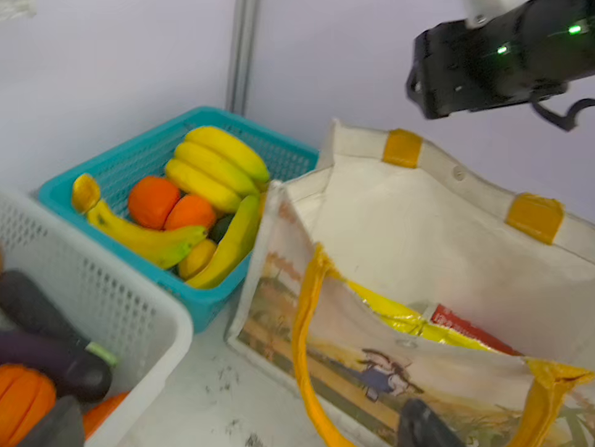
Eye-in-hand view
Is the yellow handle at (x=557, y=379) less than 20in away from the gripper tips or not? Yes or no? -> Yes.
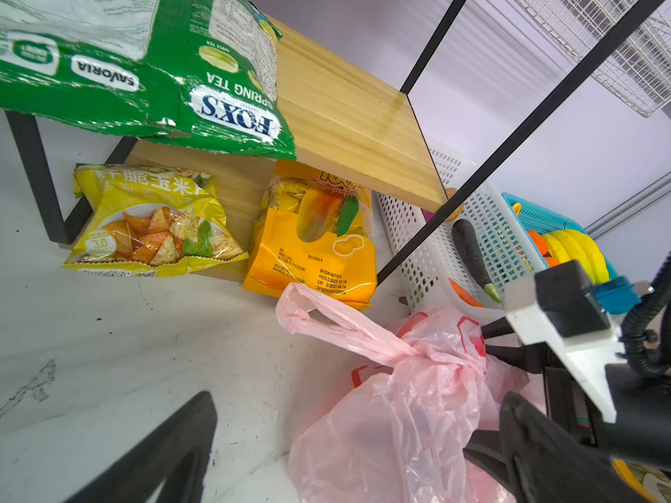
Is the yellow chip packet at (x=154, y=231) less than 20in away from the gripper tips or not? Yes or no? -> Yes.
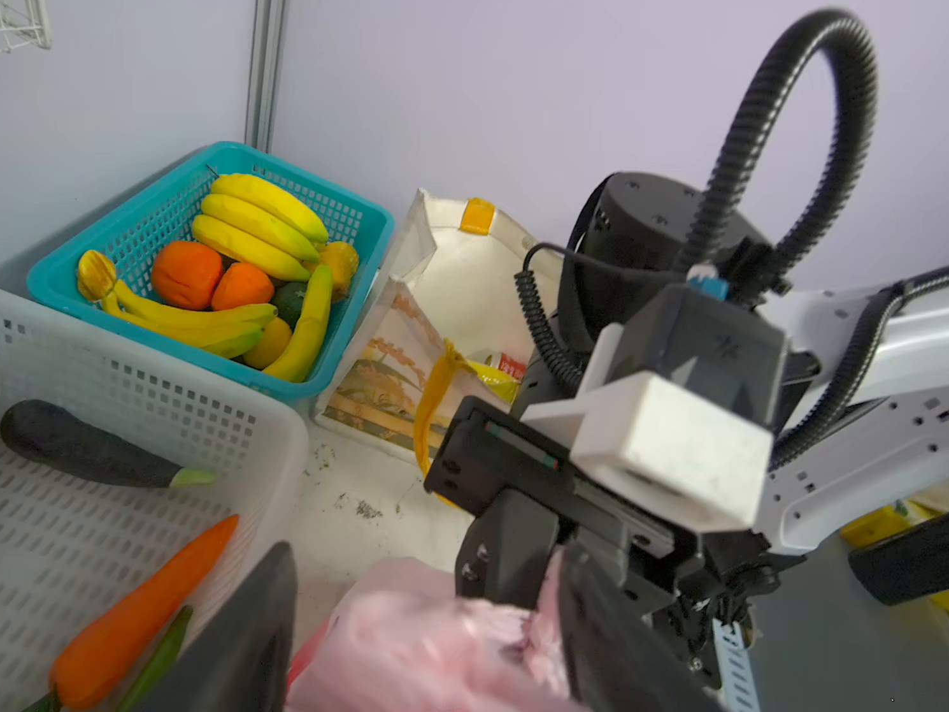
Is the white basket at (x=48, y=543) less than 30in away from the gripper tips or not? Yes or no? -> Yes.
